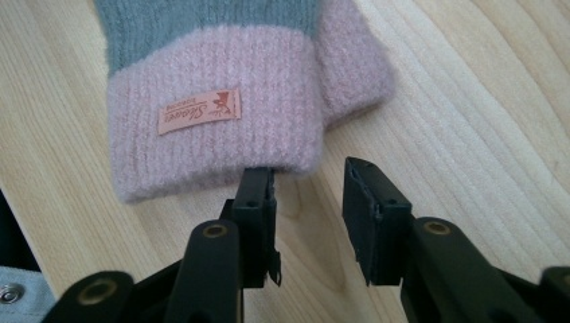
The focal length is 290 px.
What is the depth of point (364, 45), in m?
0.125
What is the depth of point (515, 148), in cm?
12.2
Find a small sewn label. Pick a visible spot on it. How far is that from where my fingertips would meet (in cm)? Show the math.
Where the fingertips would meet: at (307, 178), depth ≈ 11.2 cm
Small sewn label: at (214, 105), depth ≈ 10.9 cm
Ahead = object depth − fingertip depth = 10.9 − 11.2 = -0.3 cm
Right of the fingertips ≈ -3.5 cm
Down from the fingertips ≈ -2.7 cm
Distance = √(ahead² + right² + down²) = √((-0.3)² + (-3.5)² + (-2.7)²) = 4.4 cm
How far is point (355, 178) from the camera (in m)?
0.087
